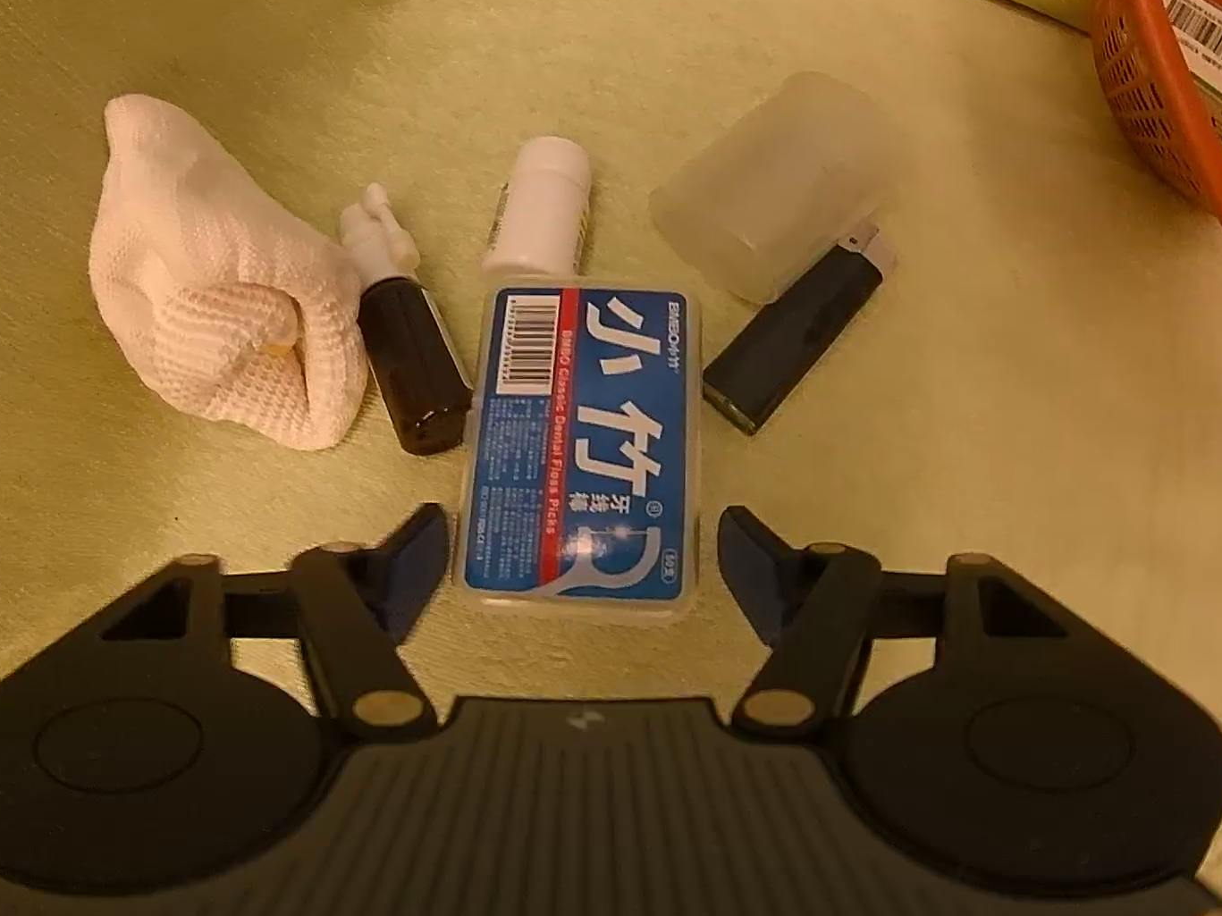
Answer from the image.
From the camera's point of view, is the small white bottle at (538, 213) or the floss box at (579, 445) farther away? The small white bottle is deeper.
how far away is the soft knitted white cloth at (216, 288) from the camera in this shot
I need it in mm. Somewhere near 110 millimetres.
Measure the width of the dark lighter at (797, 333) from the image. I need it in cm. roughly 2.1 centimetres
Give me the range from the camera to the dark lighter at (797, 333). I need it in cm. The dark lighter at (797, 333) sits about 15.3 centimetres away.
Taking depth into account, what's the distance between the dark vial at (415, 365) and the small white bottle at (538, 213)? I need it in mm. Close to 49 millimetres.
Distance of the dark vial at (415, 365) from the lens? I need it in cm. Looks like 13.5 centimetres.
